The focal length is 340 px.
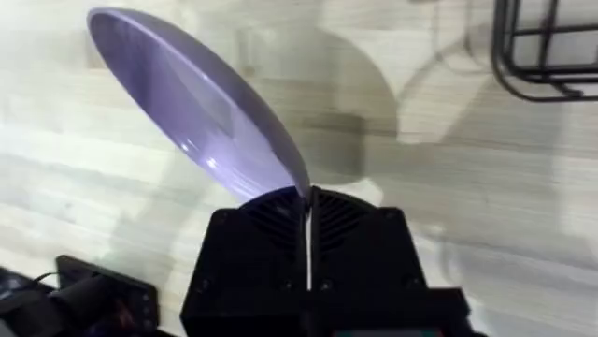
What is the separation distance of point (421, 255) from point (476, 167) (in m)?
0.096

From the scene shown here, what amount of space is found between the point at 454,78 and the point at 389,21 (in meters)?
0.072

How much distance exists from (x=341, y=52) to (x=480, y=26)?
0.112 meters

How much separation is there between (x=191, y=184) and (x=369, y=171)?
217 millimetres

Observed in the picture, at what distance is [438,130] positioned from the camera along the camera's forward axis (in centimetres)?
29.0

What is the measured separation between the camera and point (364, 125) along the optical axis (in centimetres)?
31.4

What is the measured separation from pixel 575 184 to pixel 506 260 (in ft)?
0.266

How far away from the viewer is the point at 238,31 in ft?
1.125

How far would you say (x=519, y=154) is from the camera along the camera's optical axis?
27.1 cm

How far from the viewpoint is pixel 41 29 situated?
0.454 meters

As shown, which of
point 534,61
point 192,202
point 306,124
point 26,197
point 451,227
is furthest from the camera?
point 26,197

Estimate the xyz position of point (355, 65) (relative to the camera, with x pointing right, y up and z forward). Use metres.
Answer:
(0.047, 0.088, 0.305)

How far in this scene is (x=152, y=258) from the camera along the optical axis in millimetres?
465

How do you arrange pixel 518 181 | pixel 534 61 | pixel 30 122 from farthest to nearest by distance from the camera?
1. pixel 30 122
2. pixel 518 181
3. pixel 534 61

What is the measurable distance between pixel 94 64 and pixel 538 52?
1.548 feet

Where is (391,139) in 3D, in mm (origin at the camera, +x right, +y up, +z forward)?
(79, 21, 307)

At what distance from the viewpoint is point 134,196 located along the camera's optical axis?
0.452 meters

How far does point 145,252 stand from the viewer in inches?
18.38

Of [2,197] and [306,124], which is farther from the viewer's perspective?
[2,197]

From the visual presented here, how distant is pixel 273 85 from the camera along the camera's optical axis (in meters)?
0.341

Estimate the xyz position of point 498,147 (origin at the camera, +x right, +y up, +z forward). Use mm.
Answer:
(158, 13, 276)

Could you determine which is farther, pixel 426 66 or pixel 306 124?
pixel 306 124

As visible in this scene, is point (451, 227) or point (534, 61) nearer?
point (534, 61)
